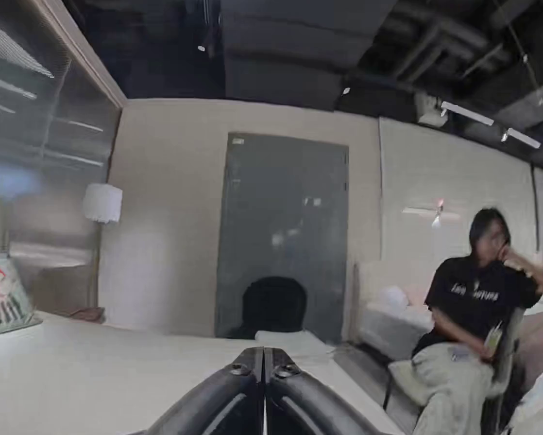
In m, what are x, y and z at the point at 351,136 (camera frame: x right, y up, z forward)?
(1.018, 1.037, 3.327)

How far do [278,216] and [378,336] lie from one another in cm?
165.0

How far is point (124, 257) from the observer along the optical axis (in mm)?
2780

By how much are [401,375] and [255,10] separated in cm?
260.2

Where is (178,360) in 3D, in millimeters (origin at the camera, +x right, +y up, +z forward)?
(-369, -559, 948)

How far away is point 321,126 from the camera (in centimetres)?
329.8

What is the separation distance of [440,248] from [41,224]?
437.5 centimetres

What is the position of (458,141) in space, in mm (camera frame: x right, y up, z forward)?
(2861, 1197, 3526)

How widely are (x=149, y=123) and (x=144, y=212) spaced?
1.117 m

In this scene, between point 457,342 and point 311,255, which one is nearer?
point 457,342

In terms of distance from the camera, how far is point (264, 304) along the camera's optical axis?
6.599 ft

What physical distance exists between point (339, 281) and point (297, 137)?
177.7cm

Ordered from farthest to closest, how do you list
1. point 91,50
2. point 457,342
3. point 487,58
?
point 487,58 → point 91,50 → point 457,342

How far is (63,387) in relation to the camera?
0.551 m

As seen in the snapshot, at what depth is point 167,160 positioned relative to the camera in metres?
3.016

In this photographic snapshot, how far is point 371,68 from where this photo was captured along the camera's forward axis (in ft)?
11.047

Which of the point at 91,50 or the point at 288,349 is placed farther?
the point at 91,50

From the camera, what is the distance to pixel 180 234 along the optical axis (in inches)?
114.26

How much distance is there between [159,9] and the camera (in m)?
2.567

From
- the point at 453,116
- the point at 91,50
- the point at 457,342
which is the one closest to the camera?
the point at 457,342

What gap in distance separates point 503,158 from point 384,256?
10.125ft

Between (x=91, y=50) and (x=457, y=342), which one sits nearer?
(x=457, y=342)

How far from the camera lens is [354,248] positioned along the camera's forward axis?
312.2 cm
